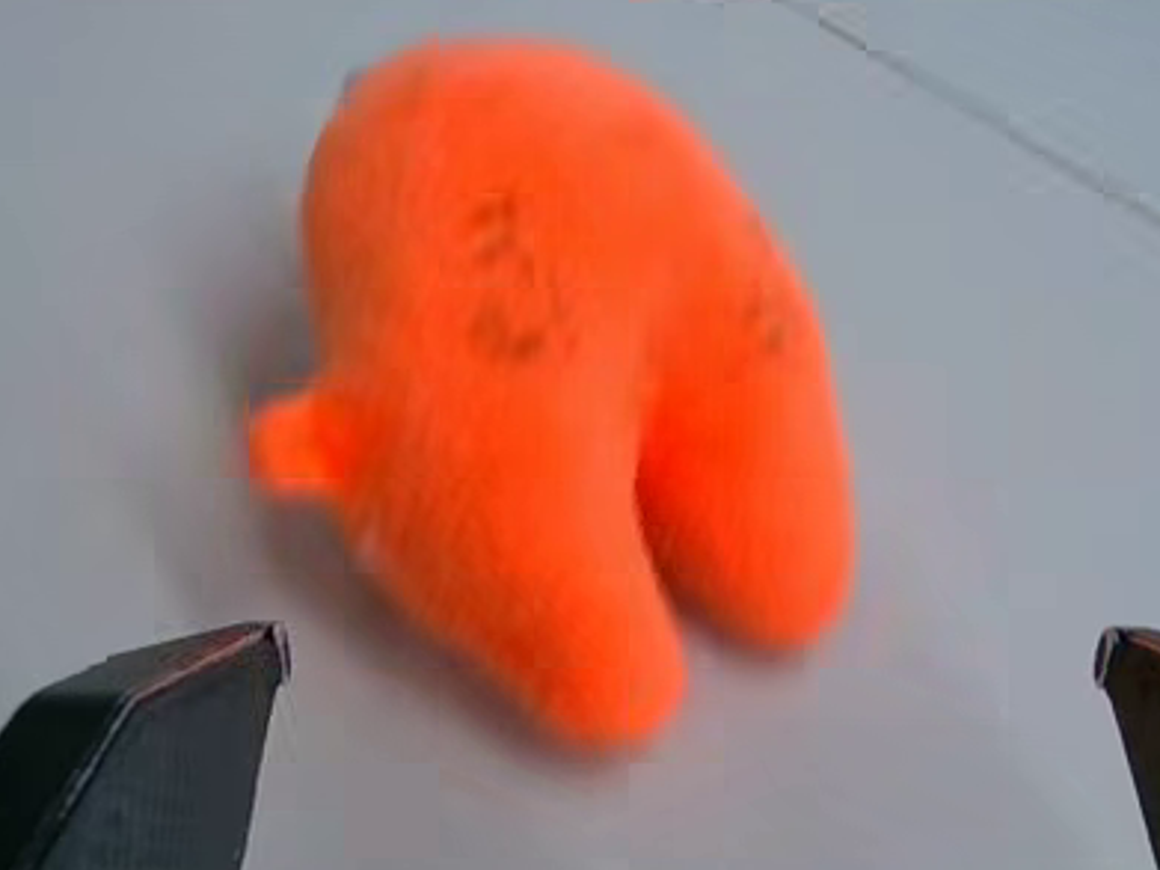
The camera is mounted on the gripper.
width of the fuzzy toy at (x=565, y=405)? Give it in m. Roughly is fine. It's about 0.10 m across.
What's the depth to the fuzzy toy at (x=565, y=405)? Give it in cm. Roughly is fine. I'd say 15 cm.
